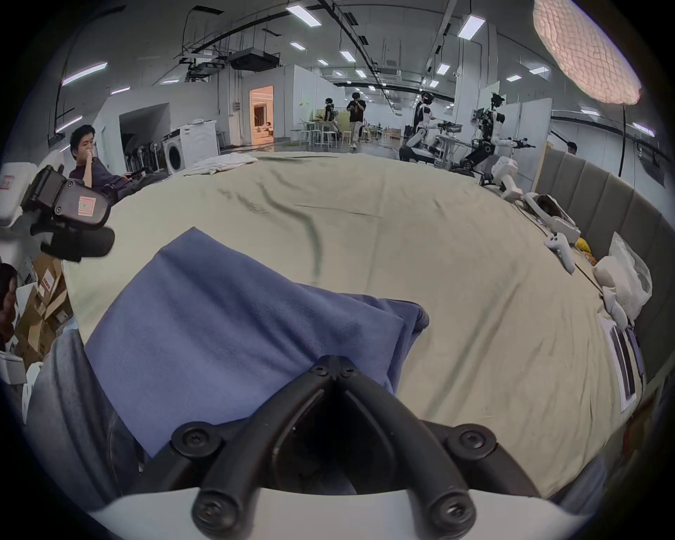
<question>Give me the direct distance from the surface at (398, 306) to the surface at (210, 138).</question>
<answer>290.8 centimeters</answer>
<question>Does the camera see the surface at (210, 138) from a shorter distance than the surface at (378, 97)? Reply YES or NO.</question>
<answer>YES</answer>
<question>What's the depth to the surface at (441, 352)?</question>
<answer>13.6 centimeters</answer>
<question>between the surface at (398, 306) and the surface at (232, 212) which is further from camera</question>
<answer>the surface at (232, 212)</answer>
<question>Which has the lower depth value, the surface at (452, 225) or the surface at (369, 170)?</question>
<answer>the surface at (452, 225)</answer>
